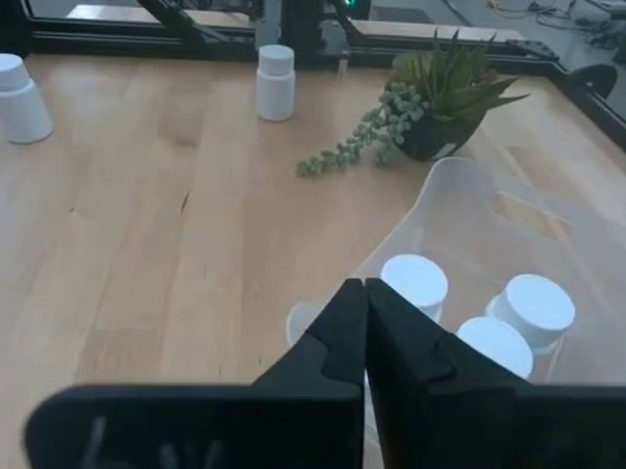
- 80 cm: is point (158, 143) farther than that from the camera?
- No
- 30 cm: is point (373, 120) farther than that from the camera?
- Yes
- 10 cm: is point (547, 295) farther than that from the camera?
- Yes
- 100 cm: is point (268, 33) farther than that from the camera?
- No
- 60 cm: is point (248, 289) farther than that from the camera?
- No
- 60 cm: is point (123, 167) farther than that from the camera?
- No
